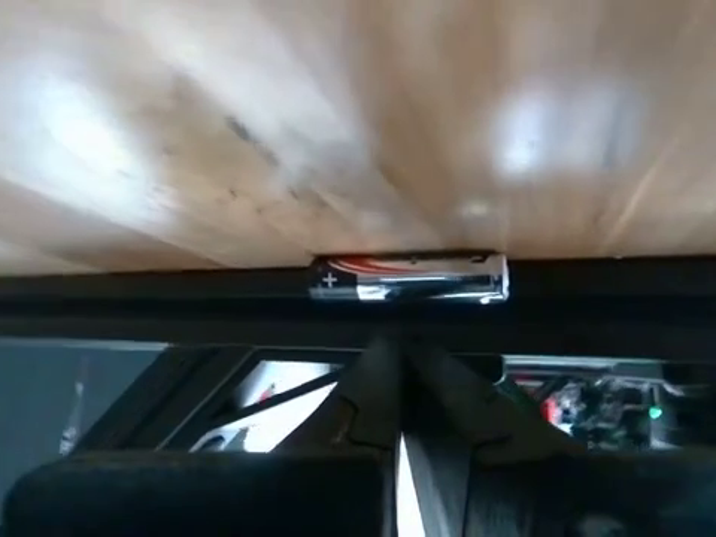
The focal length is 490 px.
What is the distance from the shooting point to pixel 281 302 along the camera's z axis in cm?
12.9

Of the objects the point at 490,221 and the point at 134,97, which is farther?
the point at 490,221

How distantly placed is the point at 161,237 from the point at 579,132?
0.081 meters

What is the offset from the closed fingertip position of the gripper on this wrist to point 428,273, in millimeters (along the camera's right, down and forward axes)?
(5, -18, -4)

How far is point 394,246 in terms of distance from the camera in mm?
102

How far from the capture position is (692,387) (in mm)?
96

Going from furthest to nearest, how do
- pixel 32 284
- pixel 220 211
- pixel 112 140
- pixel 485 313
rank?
pixel 32 284
pixel 485 313
pixel 220 211
pixel 112 140

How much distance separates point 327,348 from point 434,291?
3.3 centimetres

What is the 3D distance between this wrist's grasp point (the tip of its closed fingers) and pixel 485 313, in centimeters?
2.0

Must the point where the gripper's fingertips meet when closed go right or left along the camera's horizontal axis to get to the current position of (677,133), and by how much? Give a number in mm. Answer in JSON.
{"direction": "right", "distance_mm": 25}

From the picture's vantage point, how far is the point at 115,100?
0.168 feet

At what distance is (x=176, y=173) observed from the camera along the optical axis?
0.069m

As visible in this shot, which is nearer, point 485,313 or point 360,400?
point 360,400

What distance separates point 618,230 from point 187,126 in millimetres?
73

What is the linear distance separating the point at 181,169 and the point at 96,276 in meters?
0.105

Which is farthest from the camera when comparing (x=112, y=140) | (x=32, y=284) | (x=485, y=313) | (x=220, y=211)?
(x=32, y=284)

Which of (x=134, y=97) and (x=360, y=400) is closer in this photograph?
(x=134, y=97)

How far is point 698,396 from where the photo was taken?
0.094 meters

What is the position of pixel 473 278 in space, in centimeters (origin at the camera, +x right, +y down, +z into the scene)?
(2.4, 0.2, 10.2)

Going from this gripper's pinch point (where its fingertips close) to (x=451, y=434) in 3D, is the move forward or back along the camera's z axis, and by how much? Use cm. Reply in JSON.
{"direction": "back", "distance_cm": 4.2}

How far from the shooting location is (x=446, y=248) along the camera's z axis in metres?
0.102

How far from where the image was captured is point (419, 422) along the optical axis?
0.084m

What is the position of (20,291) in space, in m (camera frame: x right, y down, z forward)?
(-0.117, 0.008, 0.165)

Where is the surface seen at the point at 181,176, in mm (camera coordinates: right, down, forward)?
(-26, -13, 70)

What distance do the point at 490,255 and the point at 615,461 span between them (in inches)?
2.78

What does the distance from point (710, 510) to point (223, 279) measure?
0.119 meters

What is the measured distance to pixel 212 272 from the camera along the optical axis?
0.136 meters
